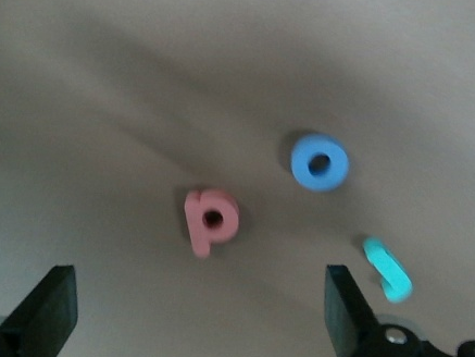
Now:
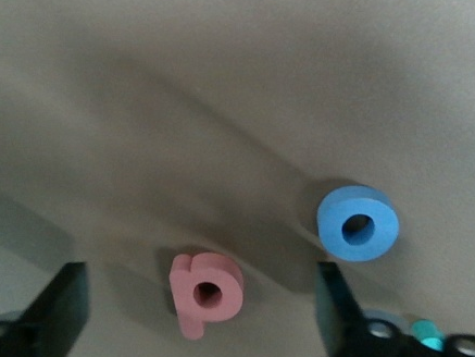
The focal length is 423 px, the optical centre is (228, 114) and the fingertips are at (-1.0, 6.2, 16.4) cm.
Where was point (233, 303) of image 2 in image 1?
[231, 226]
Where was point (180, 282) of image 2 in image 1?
[192, 211]
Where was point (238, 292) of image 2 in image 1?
[235, 217]
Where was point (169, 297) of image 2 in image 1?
[183, 226]
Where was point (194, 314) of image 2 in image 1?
[202, 236]
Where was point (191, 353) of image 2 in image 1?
[201, 265]
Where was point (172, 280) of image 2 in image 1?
[186, 209]
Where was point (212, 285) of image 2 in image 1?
[216, 212]
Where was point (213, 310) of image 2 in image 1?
[217, 232]
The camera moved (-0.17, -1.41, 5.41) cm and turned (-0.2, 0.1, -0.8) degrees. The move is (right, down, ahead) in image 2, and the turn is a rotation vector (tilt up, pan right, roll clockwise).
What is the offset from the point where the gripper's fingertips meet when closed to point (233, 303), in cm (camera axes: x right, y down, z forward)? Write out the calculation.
Match in image 1: (231, 226)
Lens distortion: small
With the camera's turn undone = (231, 226) rotated by (0.2, -0.1, 0.8) degrees = (229, 224)
Shift in y = 224 - 303 = -79 px
Pixels from centre = 224 - 114 = 110 px
Depth = (focal length * move down - pixels from centre * move ahead) / shift = (423 * (-1.41) - 110 * 5.41) / (-79) = (-596.43 - 595.1) / (-79) = -1191.53 / (-79) = 15.1 cm
Right of the camera = (x - centre x) * depth / focal length = (233 - 228) * 15.1 / 423 = 0.2 cm
Down from the camera = (y - centre y) * depth / focal length = (303 - 114) * 15.1 / 423 = 6.7 cm
Offset = (right, down, depth) - fingertips = (0.2, 6.7, 15.1) - (-1.0, 6.2, 16.4) = (1.2, 0.5, -1.3) cm
Between the fingers? yes
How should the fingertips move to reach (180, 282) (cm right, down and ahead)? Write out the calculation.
Match in image 1: (192, 211)
Lens distortion: small
With the camera's turn undone = (192, 211) rotated by (0.2, -0.1, 0.8) degrees = (190, 209)
Shift in y = 209 - 282 = -73 px
Pixels from centre = 209 - 114 = 95 px
Depth = (focal length * move down - pixels from centre * move ahead) / shift = (423 * (-1.41) - 95 * 5.41) / (-73) = (-596.43 - 513.95) / (-73) = -1110.38 / (-73) = 15.2 cm
Right of the camera = (x - centre x) * depth / focal length = (180 - 228) * 15.2 / 423 = -1.7 cm
Down from the camera = (y - centre y) * depth / focal length = (282 - 114) * 15.2 / 423 = 6.0 cm
Offset = (right, down, depth) - fingertips = (-1.7, 6.0, 15.2) - (-1.0, 6.2, 16.4) = (-0.7, -0.2, -1.2) cm
Between the fingers? yes
